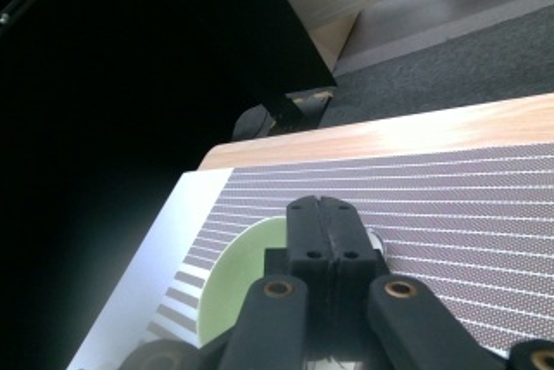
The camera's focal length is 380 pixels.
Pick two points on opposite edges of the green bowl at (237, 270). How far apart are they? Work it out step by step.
Actual size: about 10.9 cm
Edges: (196, 335), (275, 217)
Size in the image = sqrt((275 - 196)^2 + (335 - 217)^2) = 142 px
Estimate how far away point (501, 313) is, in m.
0.23
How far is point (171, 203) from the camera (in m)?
0.60
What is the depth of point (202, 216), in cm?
51.7
